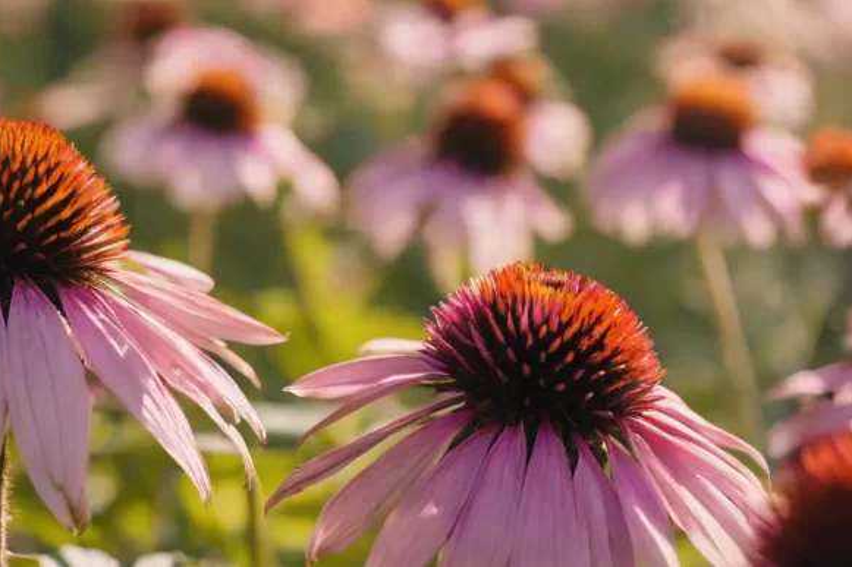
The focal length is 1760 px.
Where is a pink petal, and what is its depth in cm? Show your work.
Location: (49, 403)
Opposite edges: (25, 283), (75, 529)
Size in the image = √((75 - 25)² + (529 - 283)²) = 251 px
True size ≈ 3.7 cm
Distance from the camera = focal length · true size / size in the image = 1760 · 3.7 / 251 = 25.9 cm
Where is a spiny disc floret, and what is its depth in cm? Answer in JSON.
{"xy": [10, 210], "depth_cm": 29.4}
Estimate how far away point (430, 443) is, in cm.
28.6
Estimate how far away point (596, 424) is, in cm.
29.0
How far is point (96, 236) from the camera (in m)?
0.303
